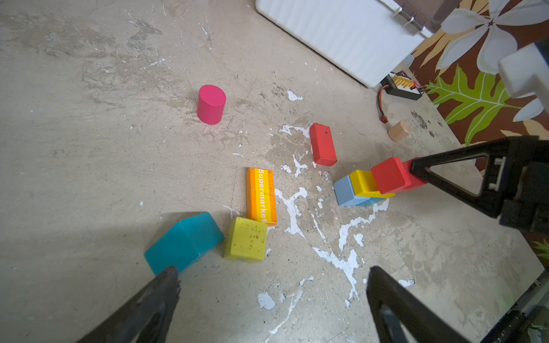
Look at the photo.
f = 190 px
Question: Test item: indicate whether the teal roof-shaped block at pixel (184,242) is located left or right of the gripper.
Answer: My answer: left.

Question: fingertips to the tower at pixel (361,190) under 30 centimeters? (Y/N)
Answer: Y.

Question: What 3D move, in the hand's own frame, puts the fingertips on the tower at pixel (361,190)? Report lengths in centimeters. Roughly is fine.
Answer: It's 11 centimeters right, 4 centimeters down and 13 centimeters forward in the gripper's frame.

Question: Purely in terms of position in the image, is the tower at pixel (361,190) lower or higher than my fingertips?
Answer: In the image, the tower at pixel (361,190) appears higher than the fingertips.

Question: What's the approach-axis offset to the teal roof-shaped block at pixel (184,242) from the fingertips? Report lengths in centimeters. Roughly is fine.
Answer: Approx. 5 centimeters.

